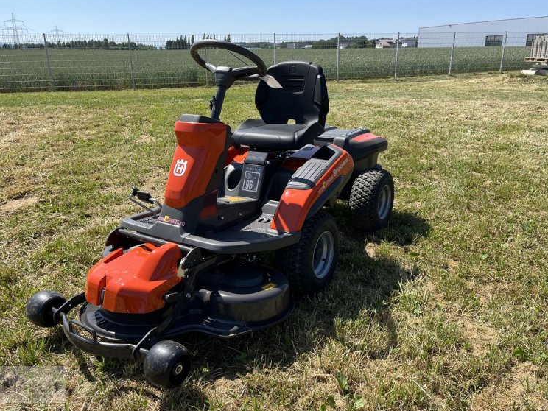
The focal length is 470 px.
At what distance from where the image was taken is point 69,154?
624 cm

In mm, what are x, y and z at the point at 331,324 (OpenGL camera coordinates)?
(351, -721, -2853)

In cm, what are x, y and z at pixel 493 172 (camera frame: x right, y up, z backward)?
(261, 39, -559)

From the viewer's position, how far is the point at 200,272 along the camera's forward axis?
2552 millimetres

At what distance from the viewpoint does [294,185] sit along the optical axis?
3.10m

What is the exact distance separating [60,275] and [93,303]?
1.16 m

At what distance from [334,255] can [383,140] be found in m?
1.64

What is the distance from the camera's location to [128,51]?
1517cm

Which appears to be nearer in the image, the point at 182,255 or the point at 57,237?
the point at 182,255

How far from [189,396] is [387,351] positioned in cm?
109

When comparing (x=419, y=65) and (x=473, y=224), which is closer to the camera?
(x=473, y=224)

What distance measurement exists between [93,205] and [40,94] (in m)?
9.94

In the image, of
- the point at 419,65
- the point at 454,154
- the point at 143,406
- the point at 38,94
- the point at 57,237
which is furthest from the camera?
the point at 419,65

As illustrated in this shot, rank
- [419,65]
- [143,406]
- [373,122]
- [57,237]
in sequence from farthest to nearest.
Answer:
[419,65]
[373,122]
[57,237]
[143,406]

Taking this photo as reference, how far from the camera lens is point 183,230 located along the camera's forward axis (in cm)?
264

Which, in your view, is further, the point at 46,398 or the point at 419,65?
the point at 419,65

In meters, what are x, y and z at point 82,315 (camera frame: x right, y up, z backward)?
(-1.02, -0.58, -2.48)

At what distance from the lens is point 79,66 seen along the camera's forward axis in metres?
15.2

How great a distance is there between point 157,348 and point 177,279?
392 mm

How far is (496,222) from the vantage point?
4.22m

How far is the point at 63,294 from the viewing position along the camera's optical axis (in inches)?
122

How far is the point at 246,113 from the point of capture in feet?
30.6

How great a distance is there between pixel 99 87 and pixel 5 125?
7126 mm
